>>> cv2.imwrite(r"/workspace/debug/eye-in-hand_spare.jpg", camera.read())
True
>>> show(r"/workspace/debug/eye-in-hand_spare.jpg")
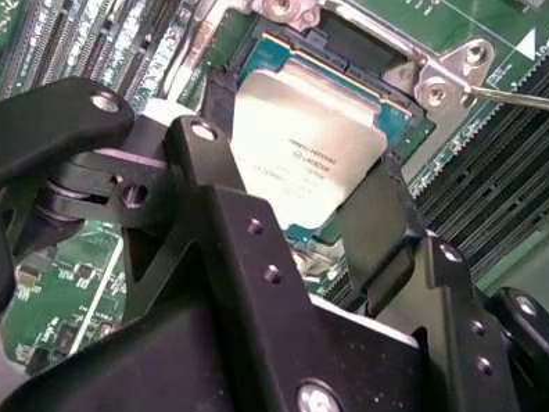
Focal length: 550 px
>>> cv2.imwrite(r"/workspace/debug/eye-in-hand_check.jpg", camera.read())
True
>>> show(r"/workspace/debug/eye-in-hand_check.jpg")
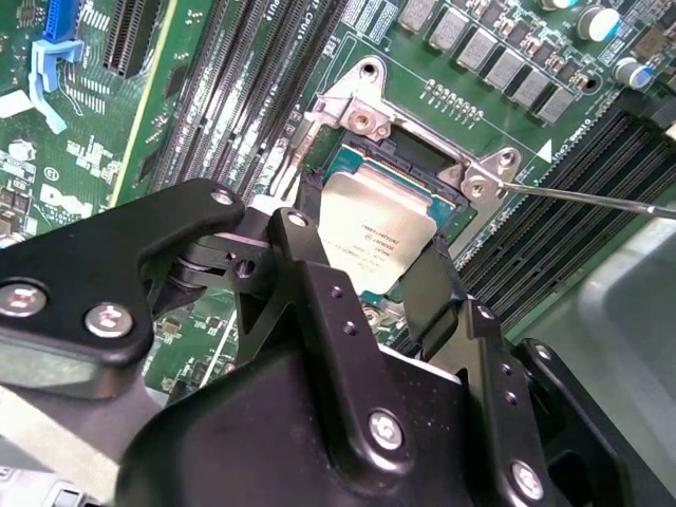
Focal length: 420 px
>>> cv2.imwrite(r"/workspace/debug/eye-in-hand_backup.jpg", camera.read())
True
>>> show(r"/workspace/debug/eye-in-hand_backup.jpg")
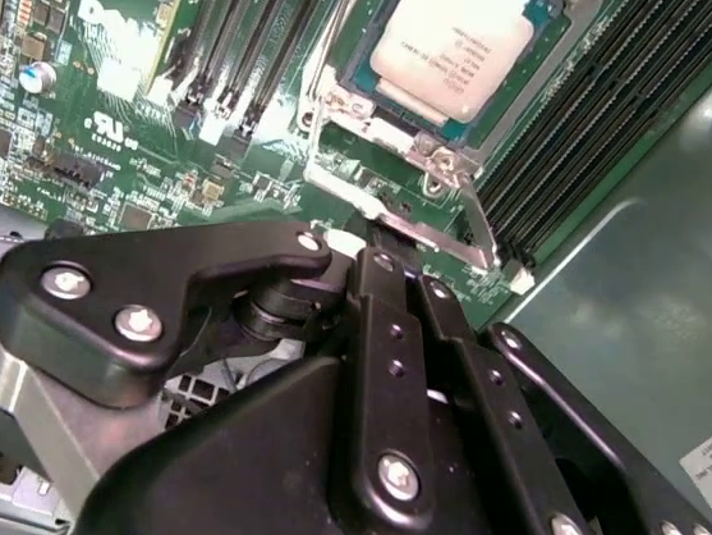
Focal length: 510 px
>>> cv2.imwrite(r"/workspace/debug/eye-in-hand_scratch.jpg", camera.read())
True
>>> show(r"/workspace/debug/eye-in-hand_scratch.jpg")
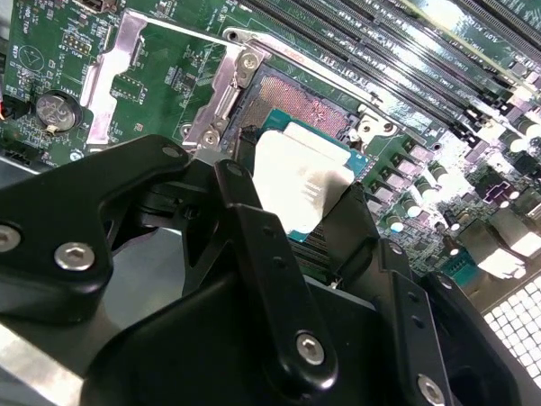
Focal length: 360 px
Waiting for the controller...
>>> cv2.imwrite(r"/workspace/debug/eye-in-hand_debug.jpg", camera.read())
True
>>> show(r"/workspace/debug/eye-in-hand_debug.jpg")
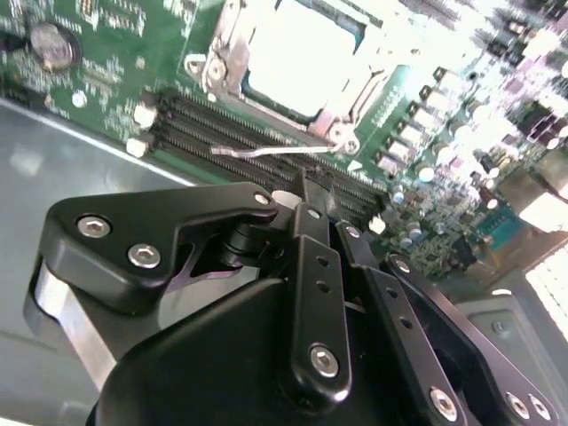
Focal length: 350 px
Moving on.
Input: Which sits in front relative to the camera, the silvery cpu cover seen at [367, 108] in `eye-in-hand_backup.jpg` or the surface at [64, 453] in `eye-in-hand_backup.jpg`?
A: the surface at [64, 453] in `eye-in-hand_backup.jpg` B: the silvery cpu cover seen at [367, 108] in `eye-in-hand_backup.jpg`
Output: A: the surface at [64, 453] in `eye-in-hand_backup.jpg`
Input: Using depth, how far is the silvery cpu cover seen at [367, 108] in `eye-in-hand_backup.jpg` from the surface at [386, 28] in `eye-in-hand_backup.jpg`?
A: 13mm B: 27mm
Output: B: 27mm
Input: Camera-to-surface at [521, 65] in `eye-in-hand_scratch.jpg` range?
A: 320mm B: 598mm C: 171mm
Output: C: 171mm
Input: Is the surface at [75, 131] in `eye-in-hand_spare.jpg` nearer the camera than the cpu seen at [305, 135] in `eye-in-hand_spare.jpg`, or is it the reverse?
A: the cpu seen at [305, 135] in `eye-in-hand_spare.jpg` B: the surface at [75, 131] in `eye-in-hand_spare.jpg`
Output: B: the surface at [75, 131] in `eye-in-hand_spare.jpg`
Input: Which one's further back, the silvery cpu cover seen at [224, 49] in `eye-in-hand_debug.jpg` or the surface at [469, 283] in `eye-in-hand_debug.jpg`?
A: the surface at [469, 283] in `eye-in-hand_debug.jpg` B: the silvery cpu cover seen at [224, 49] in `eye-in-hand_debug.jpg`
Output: A: the surface at [469, 283] in `eye-in-hand_debug.jpg`
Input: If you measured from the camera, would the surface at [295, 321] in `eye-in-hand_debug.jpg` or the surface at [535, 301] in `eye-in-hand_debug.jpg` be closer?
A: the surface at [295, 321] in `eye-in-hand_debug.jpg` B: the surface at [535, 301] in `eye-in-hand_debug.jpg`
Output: A: the surface at [295, 321] in `eye-in-hand_debug.jpg`
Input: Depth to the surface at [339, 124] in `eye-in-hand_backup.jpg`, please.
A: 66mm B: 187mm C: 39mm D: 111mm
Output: B: 187mm
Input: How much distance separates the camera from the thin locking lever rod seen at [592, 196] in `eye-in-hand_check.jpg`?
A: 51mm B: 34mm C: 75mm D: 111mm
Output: D: 111mm
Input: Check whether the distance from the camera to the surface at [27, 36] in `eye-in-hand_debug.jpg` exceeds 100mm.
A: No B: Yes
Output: B: Yes
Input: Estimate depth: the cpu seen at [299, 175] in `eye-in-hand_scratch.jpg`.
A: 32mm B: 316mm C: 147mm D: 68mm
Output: C: 147mm
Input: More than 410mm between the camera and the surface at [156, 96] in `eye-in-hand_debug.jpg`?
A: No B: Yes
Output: A: No
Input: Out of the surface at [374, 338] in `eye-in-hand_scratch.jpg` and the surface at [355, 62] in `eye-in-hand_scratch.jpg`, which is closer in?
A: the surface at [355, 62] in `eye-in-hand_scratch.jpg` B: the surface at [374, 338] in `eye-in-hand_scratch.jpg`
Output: B: the surface at [374, 338] in `eye-in-hand_scratch.jpg`
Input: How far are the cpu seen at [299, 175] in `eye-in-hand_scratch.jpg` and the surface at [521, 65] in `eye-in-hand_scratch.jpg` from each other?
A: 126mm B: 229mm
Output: A: 126mm
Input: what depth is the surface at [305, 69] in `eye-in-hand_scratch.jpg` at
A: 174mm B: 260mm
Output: A: 174mm
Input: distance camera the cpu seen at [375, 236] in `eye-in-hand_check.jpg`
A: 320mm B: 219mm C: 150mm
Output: C: 150mm
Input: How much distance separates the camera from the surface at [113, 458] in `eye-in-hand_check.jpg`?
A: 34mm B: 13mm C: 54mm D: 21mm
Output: C: 54mm
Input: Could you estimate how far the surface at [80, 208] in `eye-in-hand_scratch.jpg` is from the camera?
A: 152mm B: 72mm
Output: B: 72mm
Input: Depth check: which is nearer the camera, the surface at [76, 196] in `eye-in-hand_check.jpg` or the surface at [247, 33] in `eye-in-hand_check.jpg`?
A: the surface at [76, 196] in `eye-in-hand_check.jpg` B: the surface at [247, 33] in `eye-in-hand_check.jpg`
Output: B: the surface at [247, 33] in `eye-in-hand_check.jpg`
